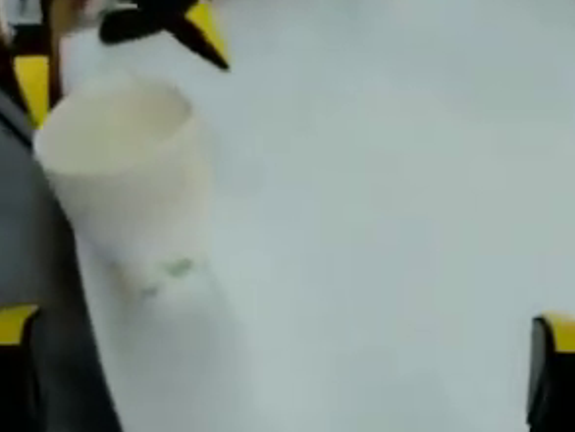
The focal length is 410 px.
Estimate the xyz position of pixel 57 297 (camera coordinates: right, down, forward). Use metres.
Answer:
(-0.141, 0.057, 0.229)

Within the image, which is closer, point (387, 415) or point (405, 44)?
point (387, 415)

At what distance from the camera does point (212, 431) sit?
17.8cm

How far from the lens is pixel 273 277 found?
241mm

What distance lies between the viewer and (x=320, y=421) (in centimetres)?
18.2

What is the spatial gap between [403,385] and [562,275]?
0.131 metres

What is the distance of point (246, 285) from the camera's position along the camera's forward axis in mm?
238

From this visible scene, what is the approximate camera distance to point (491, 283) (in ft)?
0.756

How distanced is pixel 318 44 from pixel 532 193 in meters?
0.303

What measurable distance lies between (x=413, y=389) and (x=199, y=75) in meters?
0.357

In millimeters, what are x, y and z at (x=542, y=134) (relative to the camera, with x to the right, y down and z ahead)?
(238, -65, 331)

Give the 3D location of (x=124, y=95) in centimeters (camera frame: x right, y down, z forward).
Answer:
(-7.7, -5.4, 17.9)

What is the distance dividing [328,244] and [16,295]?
0.629ft

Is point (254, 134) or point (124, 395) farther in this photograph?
point (254, 134)

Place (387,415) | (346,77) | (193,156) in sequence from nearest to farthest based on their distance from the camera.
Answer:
(193,156)
(387,415)
(346,77)

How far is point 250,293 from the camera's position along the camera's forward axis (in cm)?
23.4

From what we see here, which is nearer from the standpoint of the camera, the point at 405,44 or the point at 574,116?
the point at 574,116

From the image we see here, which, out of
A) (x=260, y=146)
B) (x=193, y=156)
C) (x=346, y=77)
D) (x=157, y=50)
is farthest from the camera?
(x=157, y=50)

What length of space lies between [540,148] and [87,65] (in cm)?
50.3

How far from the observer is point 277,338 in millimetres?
214

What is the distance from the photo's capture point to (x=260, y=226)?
268 mm

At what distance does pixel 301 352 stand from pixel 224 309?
0.160ft

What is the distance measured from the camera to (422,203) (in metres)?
0.280
